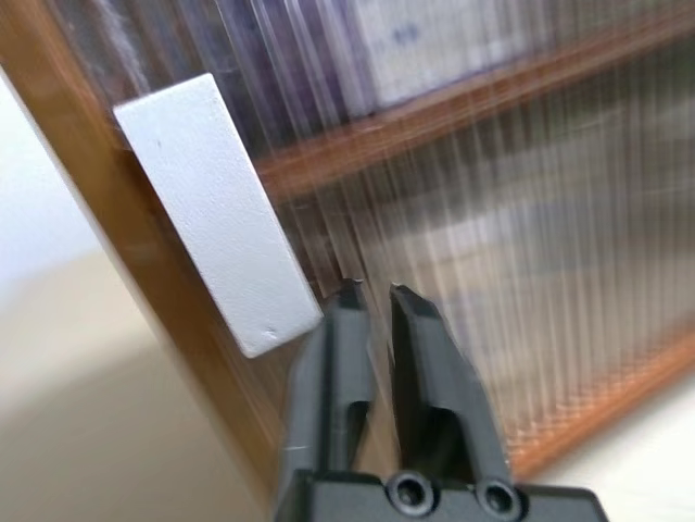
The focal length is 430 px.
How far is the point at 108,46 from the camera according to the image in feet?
0.291

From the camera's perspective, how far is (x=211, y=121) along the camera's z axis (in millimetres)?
84

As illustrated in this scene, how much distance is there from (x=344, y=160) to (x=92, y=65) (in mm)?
58

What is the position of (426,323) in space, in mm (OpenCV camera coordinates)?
(16, 12, 85)

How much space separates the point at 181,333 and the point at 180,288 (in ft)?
0.035

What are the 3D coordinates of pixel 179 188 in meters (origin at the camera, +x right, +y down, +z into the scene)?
(-0.033, -0.015, 0.085)

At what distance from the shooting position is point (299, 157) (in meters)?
0.104

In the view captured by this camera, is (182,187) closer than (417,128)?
Yes

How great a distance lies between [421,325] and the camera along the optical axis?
0.085m

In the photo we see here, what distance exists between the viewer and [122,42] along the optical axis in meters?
0.089

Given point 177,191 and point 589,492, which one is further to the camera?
point 177,191

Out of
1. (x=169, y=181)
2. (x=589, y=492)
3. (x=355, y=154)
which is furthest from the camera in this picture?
(x=355, y=154)

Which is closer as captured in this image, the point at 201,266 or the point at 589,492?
the point at 589,492

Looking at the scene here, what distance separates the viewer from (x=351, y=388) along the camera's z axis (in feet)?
0.239

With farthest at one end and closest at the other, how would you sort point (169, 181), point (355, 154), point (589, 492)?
point (355, 154), point (169, 181), point (589, 492)

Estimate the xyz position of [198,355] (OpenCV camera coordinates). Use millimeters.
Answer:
(-37, 23, 106)

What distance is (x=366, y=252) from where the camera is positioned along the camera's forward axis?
12.0cm

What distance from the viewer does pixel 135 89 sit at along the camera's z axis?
0.092 m

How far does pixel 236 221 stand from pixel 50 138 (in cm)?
3.9

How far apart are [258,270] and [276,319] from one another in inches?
0.47

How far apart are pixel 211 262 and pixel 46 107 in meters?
0.043

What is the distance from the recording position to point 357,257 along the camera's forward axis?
119mm

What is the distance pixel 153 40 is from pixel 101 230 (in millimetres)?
42
